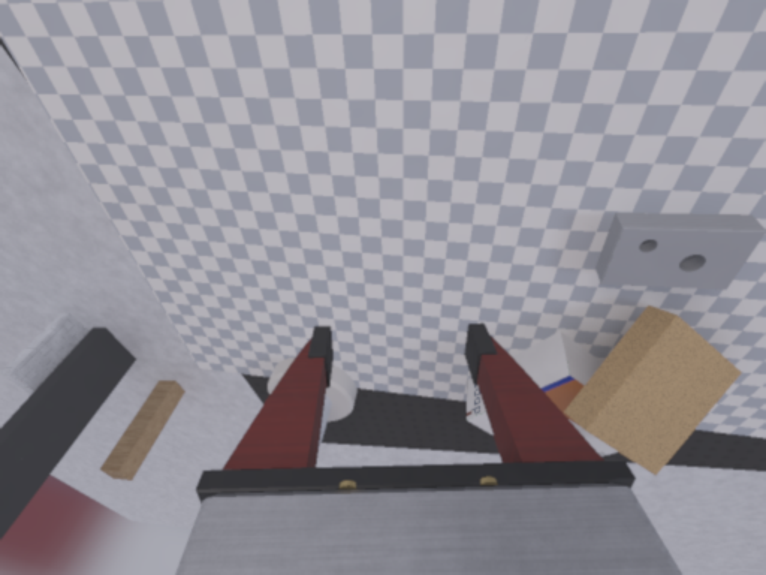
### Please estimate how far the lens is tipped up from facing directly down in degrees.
44 deg

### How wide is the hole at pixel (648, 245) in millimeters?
9 millimetres

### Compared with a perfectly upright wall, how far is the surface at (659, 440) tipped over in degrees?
55 deg

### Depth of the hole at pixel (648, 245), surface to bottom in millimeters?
8 millimetres

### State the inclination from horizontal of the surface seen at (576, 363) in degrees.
90 deg

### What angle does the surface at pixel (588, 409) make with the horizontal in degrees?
90 deg

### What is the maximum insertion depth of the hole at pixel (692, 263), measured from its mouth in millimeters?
10 millimetres

